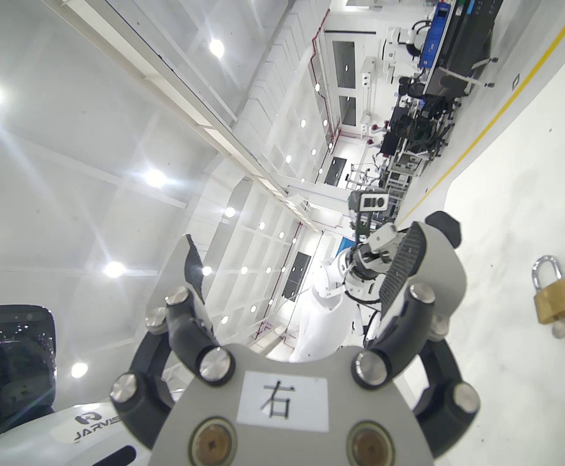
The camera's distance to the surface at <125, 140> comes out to 288 cm.
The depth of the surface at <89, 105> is 238 cm.
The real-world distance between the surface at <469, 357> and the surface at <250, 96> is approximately 518 cm.
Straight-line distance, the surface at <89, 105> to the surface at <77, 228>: 159 cm.
